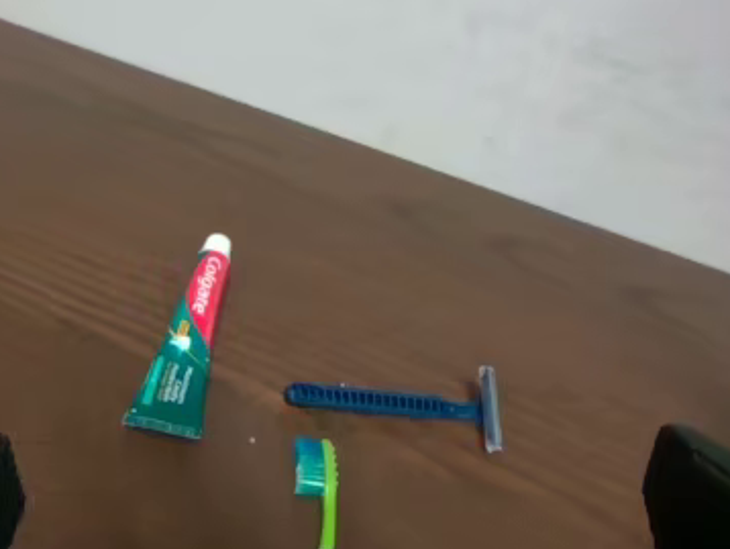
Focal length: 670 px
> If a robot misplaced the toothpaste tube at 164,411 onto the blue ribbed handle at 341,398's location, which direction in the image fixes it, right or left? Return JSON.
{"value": "left"}
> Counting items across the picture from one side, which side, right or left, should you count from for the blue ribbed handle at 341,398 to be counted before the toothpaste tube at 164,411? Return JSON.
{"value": "right"}
